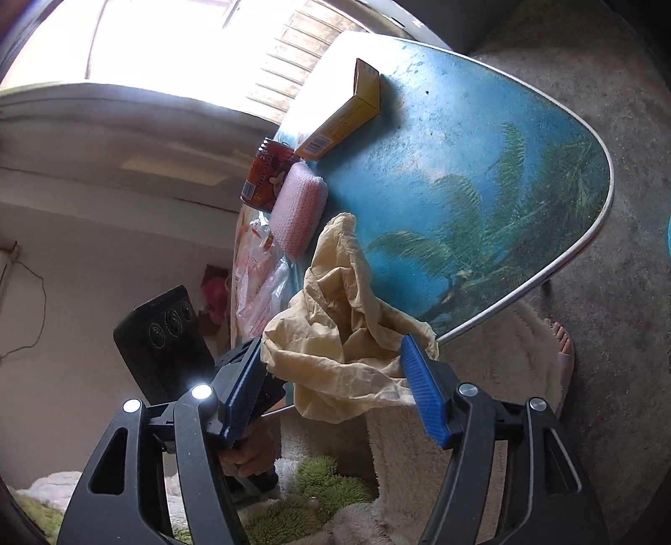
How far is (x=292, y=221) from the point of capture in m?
0.244

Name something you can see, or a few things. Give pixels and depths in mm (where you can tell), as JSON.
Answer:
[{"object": "bag", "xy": [344, 335]}, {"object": "fluffy rug", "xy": [399, 452], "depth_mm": 137}]

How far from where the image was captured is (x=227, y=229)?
55.60 inches

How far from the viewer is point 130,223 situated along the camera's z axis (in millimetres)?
1048

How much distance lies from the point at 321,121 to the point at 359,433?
0.932ft

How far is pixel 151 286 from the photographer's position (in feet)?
3.689

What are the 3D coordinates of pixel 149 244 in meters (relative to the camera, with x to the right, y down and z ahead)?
(-0.972, -0.178, 1.123)

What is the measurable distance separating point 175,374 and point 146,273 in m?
1.320

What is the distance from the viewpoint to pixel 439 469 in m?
0.115

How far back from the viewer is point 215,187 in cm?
131.8

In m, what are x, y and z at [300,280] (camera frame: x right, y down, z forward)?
(-0.033, 0.002, 0.270)

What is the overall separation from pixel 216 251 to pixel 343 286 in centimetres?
139.5

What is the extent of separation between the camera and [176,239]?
119.9 cm

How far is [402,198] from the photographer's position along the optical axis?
163 mm

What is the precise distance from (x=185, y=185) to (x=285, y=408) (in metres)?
1.430

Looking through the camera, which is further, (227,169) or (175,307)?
(227,169)

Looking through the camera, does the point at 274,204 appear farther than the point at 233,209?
No

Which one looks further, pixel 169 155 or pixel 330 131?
pixel 169 155
